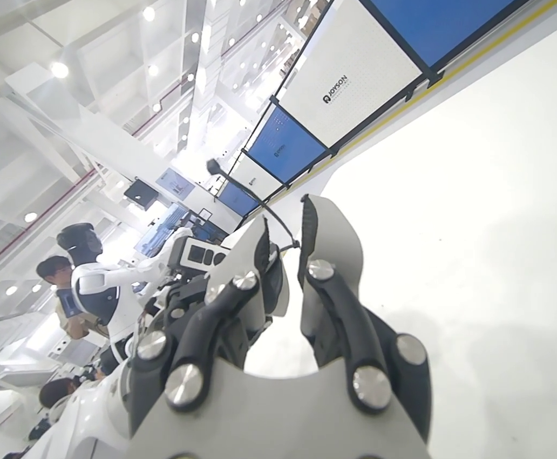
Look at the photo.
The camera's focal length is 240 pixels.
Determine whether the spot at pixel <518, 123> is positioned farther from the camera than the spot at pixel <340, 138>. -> no
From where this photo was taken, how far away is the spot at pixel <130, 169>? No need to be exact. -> 3.6 meters
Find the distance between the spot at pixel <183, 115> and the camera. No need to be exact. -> 5.4 meters
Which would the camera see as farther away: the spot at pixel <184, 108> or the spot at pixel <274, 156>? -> the spot at pixel <184, 108>
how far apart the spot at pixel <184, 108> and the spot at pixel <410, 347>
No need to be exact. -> 6.2 meters
